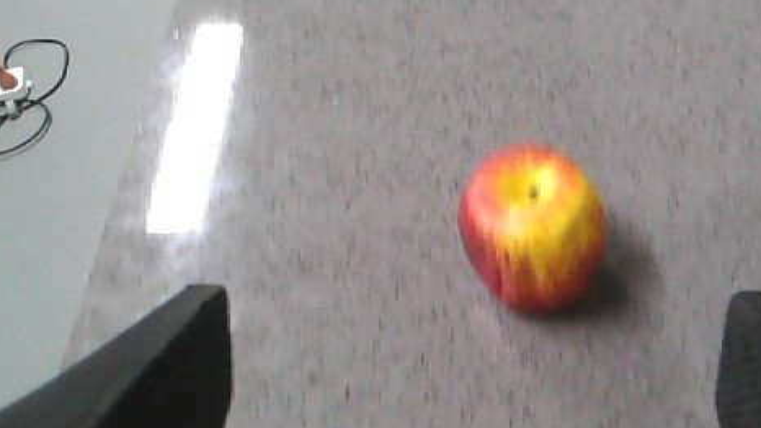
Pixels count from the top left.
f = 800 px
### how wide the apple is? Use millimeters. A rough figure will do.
78

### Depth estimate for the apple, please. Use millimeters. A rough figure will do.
370

